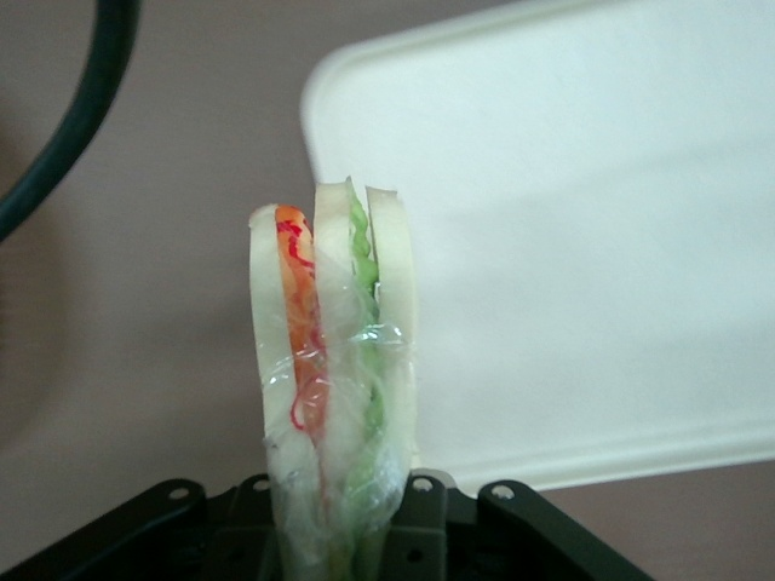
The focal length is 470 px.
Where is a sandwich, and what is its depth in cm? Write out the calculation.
Location: (334, 377)
Opposite edges: (261, 384), (414, 378)
Span in pixels = sqrt((414 - 261)**2 + (384 - 378)**2) = 153 px
Physical span ~ 3.7 cm
Depth = focal length * physical span / span in pixels = 470 * 3.7 / 153 = 11.4 cm
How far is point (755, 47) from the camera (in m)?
0.23
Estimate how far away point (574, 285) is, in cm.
26.5
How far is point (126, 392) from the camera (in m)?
0.30
